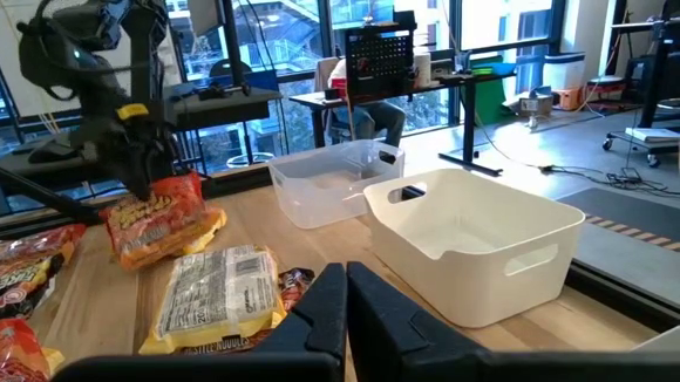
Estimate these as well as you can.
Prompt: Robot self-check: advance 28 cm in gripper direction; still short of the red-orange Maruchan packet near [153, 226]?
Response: Yes

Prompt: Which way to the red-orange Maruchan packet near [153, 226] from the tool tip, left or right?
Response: left

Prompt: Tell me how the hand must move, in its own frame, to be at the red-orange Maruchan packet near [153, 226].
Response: Left by 21.9 cm, then down by 13.6 cm, then forward by 35.9 cm

